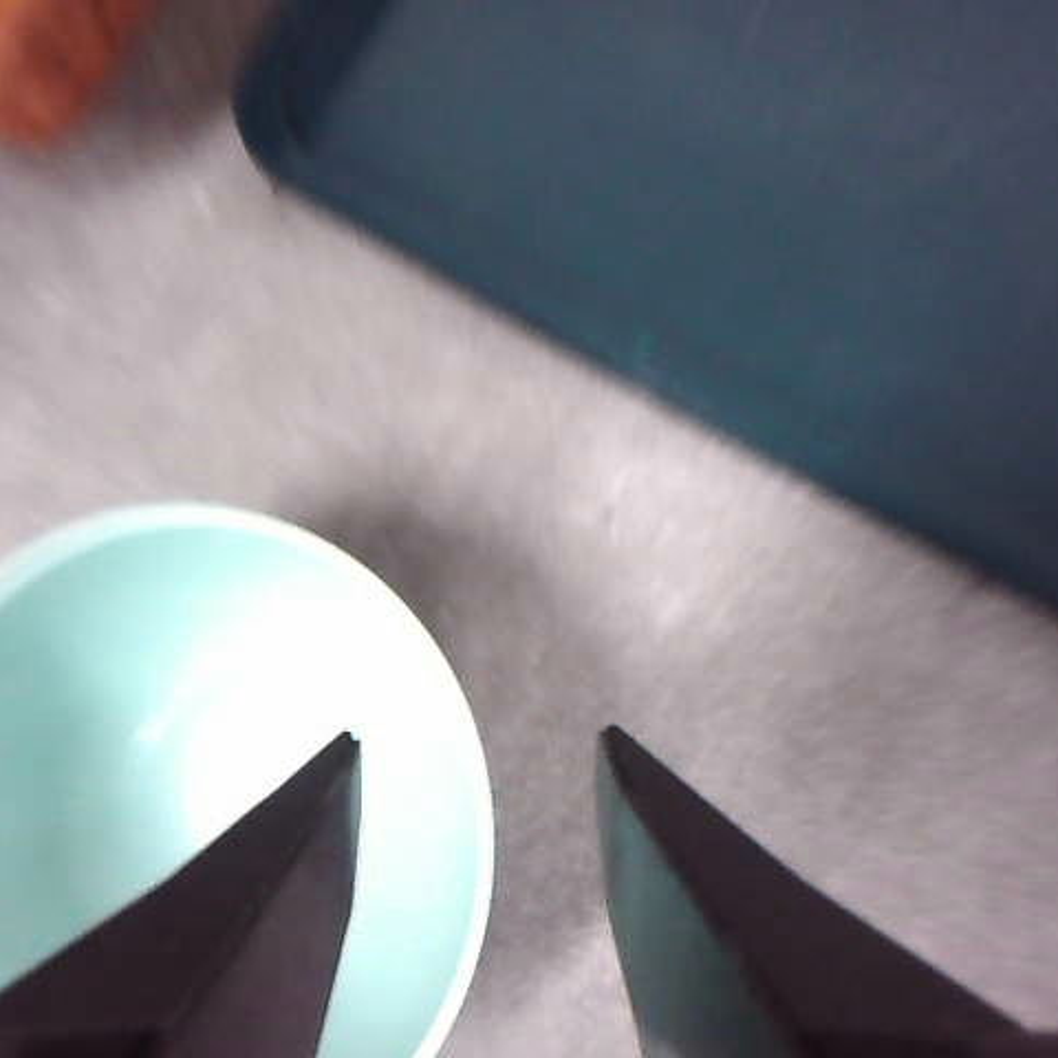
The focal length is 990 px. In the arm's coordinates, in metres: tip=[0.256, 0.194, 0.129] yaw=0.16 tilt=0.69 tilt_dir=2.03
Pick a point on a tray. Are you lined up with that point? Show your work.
Tray: at (743, 263)
Going straight down, the gripper lands at: (583, 789)
Offset right in the picture ≈ 0.042 m
Offset up in the picture ≈ 0.118 m
Picture right, in the arm's axes = (cos(yaw), sin(yaw)) = (cos(0.16), sin(0.16)) = (0.987, 0.159)
Picture up, in the arm's axes = (-sin(yaw), cos(yaw)) = (-0.159, 0.987)
Move = offset right * picture right + offset up * picture up = 0.042 * (0.987, 0.159) + 0.118 * (-0.159, 0.987) = (0.023, 0.123) m
New position = tip + move = (0.256, 0.194) + (0.023, 0.123) = (0.279, 0.317) m
Distance to move = sqrt(0.023^2 + 0.123^2) = 0.125 m
Lined up (within 0.02 m)? 0.125 >= 0.02, so no
